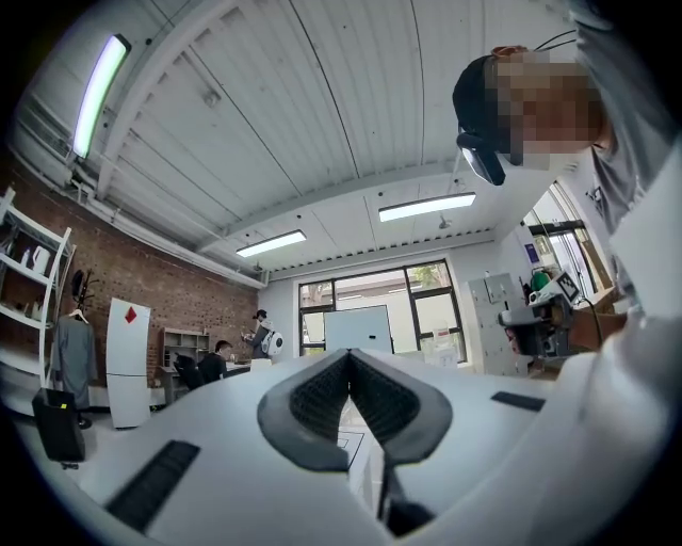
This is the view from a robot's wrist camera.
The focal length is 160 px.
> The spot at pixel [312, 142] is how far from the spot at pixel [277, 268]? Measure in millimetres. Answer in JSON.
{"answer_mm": 3128}
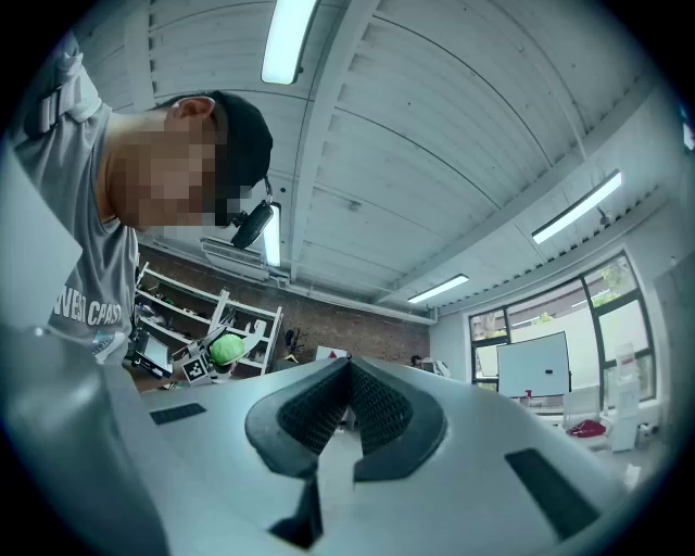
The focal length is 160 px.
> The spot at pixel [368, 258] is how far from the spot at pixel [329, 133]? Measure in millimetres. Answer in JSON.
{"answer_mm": 1854}
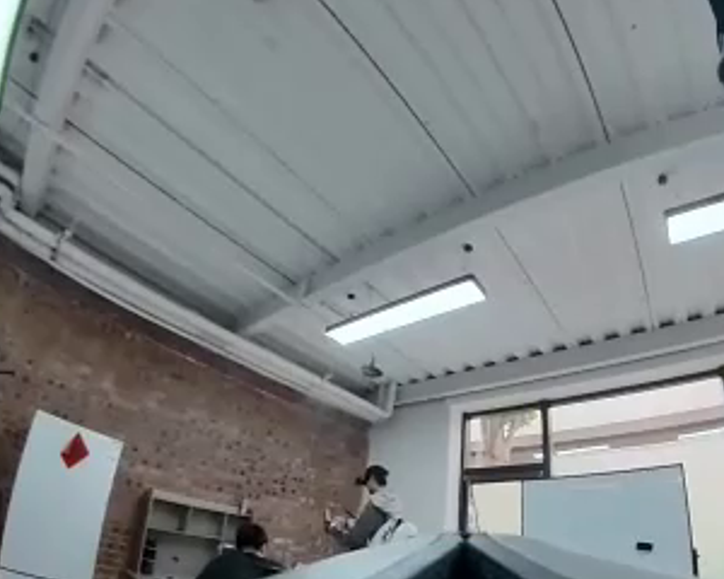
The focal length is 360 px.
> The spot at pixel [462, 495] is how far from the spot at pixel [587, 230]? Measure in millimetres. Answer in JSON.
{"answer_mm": 2856}
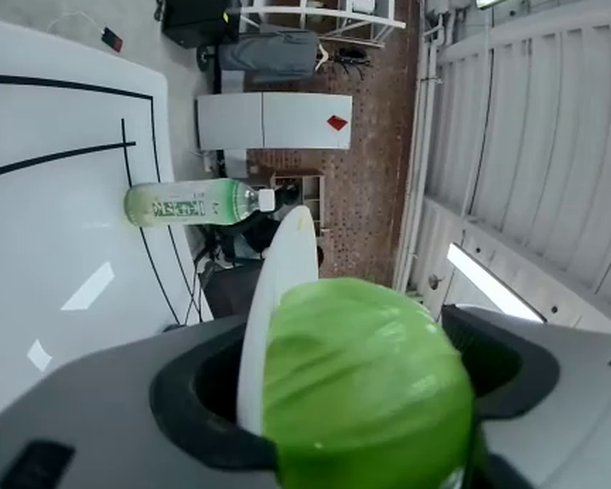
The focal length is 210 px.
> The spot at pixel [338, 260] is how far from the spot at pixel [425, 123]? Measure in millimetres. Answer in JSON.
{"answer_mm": 2362}
